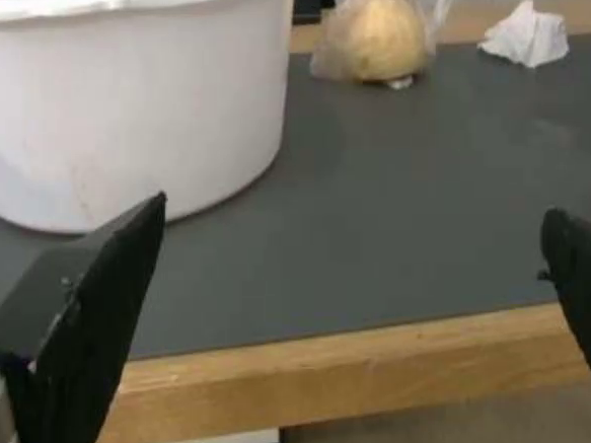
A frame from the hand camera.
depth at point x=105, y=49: 0.227 m.
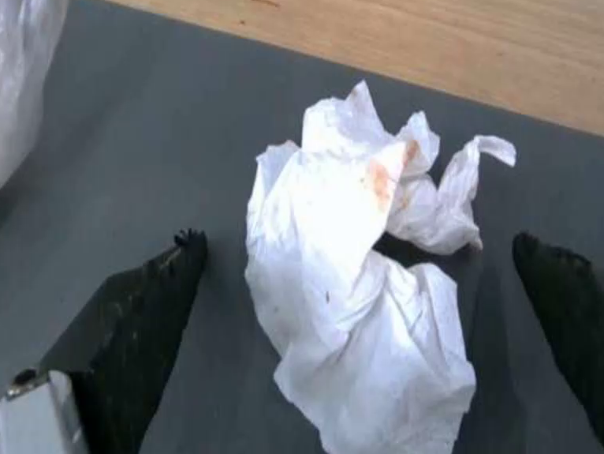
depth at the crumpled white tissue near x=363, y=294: 0.091 m.
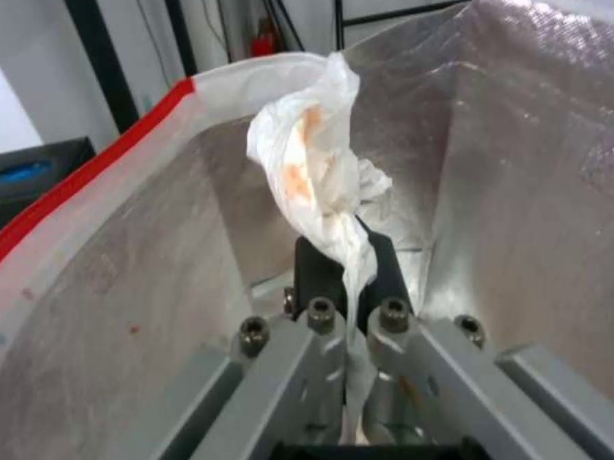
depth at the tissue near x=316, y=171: 0.119 m.
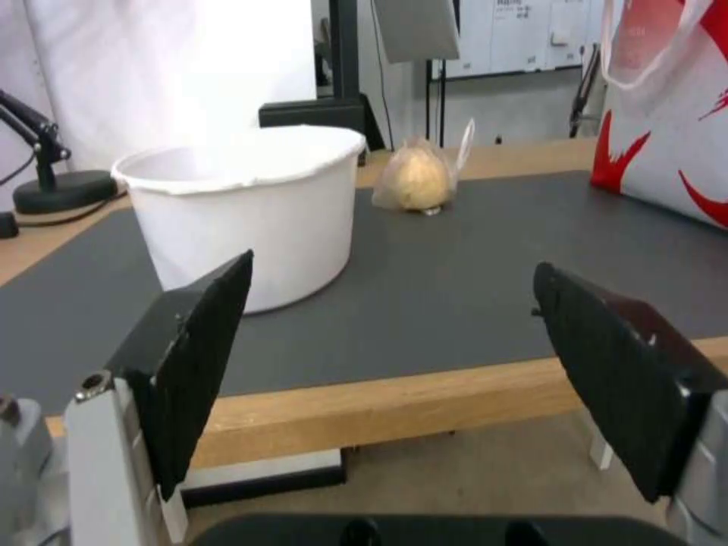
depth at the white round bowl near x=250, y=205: 0.272 m.
